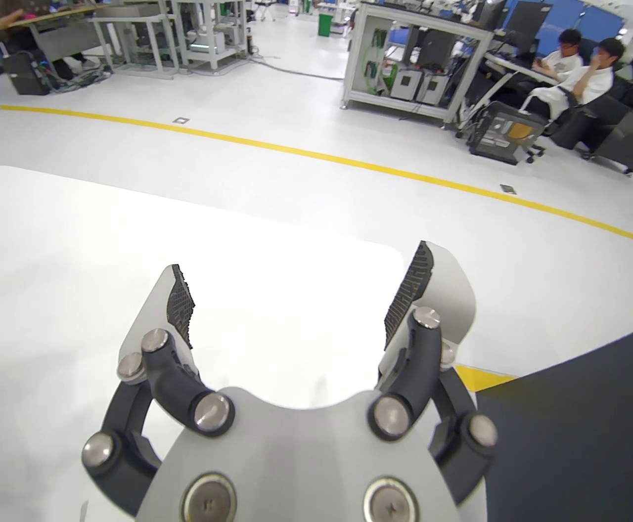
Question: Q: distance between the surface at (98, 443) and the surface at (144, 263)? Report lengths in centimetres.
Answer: 37.5

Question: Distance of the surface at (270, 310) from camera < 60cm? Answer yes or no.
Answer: yes

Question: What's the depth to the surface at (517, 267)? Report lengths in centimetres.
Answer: 133.5

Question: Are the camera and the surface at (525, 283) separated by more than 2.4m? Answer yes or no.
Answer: no

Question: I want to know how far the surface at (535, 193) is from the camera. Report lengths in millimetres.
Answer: 1858

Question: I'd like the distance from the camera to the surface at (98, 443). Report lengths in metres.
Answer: 0.062

